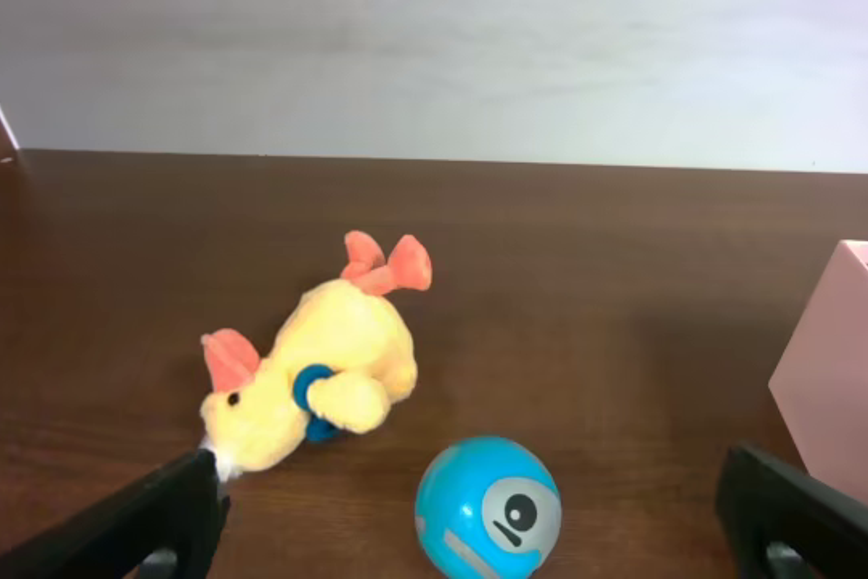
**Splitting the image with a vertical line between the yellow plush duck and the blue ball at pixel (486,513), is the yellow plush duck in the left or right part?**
left

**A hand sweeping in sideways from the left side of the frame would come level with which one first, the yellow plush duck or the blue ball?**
the yellow plush duck

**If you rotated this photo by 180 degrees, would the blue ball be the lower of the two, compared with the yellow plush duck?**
no

